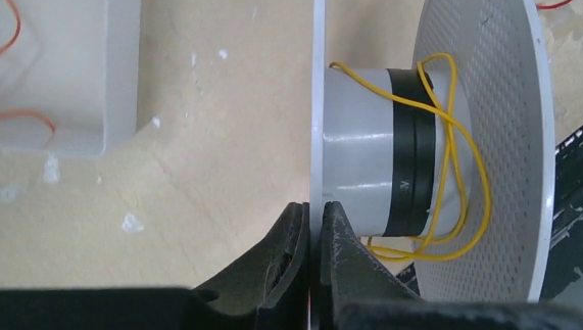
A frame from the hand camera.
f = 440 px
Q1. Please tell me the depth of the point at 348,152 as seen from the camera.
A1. Around 176 millimetres

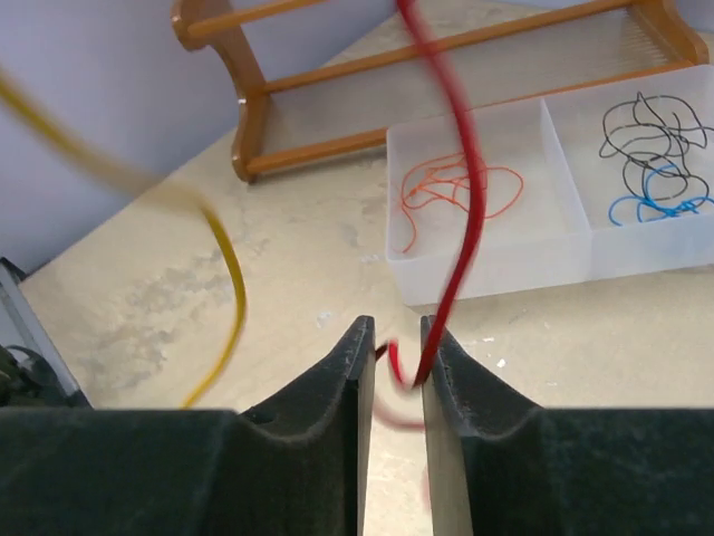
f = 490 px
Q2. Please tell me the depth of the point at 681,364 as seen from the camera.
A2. Around 296 millimetres

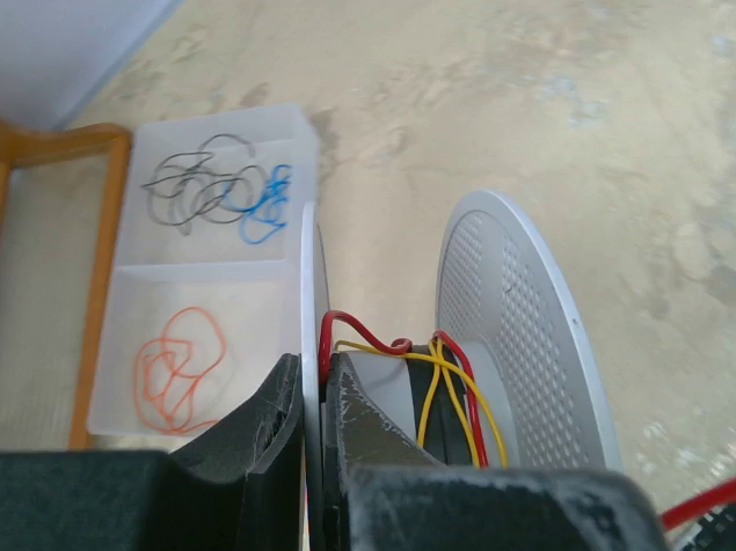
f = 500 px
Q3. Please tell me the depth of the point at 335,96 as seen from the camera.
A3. Around 490 millimetres

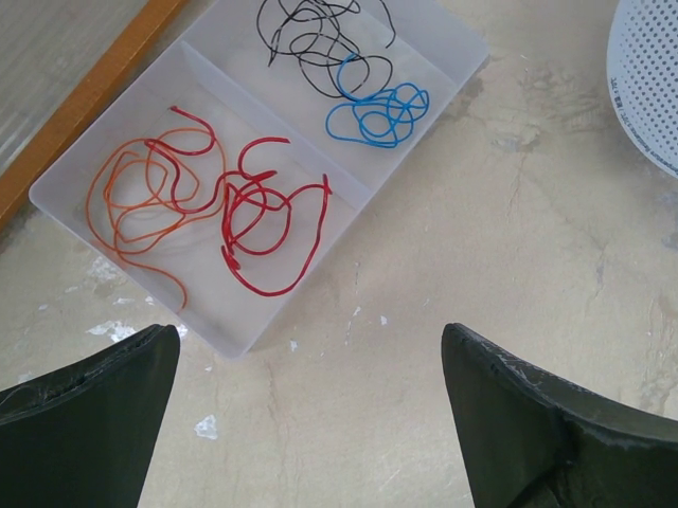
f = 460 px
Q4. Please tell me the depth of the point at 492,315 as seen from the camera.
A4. Around 363 millimetres

